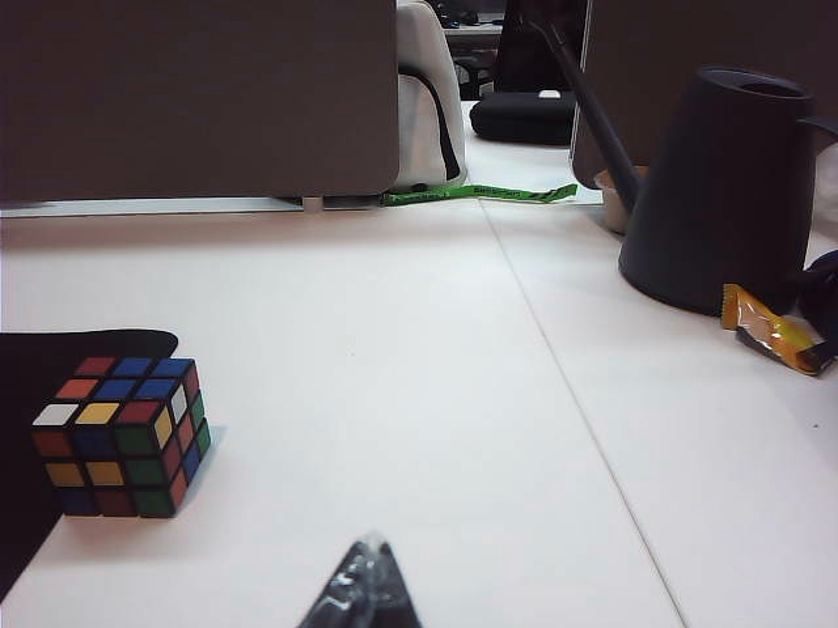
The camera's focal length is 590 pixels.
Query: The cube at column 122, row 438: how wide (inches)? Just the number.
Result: 3.4
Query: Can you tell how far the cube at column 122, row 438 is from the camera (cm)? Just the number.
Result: 27.4
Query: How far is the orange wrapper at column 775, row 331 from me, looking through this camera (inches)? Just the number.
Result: 17.2
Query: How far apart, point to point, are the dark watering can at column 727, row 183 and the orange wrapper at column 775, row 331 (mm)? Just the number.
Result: 115
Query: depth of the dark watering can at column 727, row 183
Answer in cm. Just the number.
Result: 44.8
